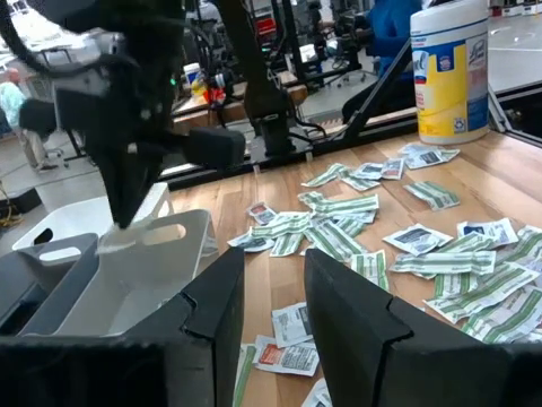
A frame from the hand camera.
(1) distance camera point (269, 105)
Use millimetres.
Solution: 701
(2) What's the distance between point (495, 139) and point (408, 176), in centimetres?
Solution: 18.1
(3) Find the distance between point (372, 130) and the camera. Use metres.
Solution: 0.787
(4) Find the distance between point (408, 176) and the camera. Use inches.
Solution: 22.7
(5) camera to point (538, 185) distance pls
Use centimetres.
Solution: 46.4
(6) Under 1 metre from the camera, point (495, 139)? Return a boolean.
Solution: true
